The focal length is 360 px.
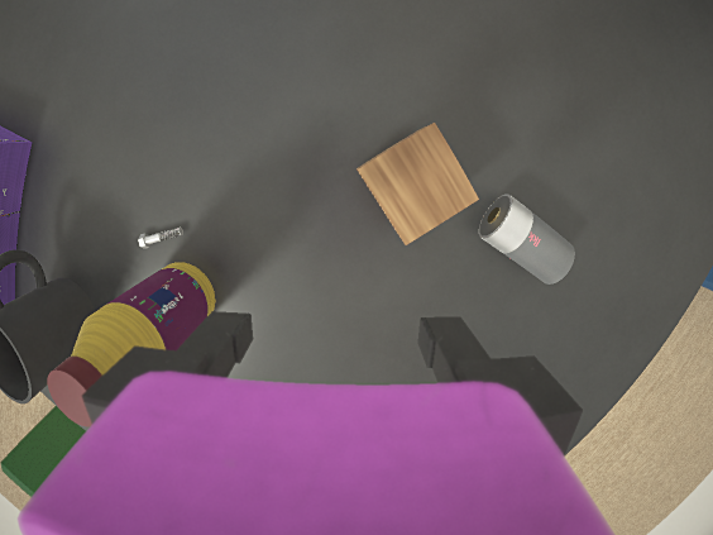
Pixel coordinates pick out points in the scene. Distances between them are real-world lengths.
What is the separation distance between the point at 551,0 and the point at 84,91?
14.03 inches

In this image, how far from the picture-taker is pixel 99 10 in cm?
17.2

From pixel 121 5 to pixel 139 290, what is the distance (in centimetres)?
21.5

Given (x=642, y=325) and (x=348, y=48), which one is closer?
(x=348, y=48)

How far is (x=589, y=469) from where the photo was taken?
5.135 ft

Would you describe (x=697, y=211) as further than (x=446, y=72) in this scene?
Yes

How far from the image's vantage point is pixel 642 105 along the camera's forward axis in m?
0.199

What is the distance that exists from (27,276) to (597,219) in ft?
1.623

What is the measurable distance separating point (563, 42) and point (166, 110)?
11.16 inches

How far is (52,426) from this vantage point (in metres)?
1.212

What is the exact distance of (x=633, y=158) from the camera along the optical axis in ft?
0.696

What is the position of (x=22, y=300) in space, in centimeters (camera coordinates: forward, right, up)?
(18.0, -24.8, -2.7)

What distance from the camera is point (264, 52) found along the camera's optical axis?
0.192m

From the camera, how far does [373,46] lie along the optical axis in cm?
19.3

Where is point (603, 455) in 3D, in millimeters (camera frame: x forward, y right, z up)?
(1537, 1456, -1124)

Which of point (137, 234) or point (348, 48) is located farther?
point (137, 234)

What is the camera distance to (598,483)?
1625 millimetres
